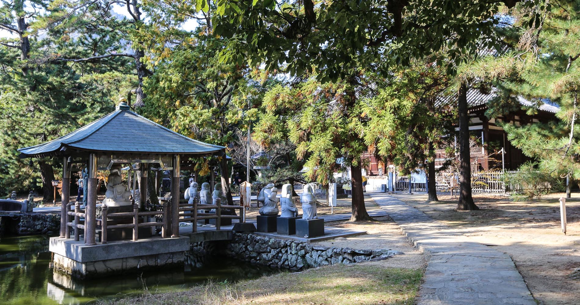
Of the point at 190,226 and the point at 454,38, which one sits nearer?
the point at 454,38

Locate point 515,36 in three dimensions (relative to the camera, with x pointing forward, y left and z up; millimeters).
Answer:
(12734, -7108, 3667)

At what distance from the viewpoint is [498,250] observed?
8.45m

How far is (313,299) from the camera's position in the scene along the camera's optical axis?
5.53 metres

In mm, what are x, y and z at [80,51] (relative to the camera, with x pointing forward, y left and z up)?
(25766, 13332, 6467)

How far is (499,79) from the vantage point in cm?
1444

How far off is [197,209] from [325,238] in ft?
12.8

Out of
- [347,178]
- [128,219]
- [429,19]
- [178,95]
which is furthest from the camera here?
[347,178]

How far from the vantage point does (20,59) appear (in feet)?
81.6

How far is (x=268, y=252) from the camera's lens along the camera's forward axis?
37.9ft

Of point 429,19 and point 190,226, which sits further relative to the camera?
point 190,226

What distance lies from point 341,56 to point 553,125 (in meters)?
8.59

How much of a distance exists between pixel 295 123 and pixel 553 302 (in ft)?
30.1

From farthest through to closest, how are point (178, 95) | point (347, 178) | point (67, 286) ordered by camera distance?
point (347, 178), point (178, 95), point (67, 286)

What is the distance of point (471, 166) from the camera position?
1000 inches

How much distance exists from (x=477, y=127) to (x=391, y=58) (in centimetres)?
1796

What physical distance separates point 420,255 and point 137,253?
270 inches

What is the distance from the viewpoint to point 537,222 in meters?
12.8

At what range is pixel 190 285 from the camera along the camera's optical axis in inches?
363

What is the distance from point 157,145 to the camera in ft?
35.6

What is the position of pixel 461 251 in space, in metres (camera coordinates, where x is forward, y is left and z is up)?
(8.35, -3.55, -2.05)

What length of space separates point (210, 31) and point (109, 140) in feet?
26.8

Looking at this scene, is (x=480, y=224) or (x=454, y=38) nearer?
(x=454, y=38)
